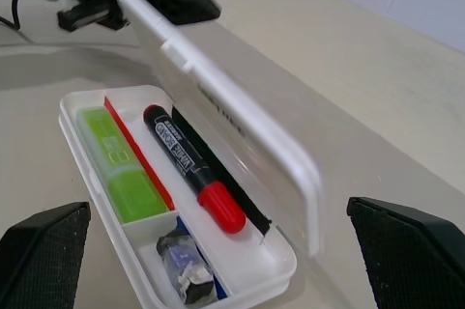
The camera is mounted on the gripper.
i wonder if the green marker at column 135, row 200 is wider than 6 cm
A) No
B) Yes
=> A
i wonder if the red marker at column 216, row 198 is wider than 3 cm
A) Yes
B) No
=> B
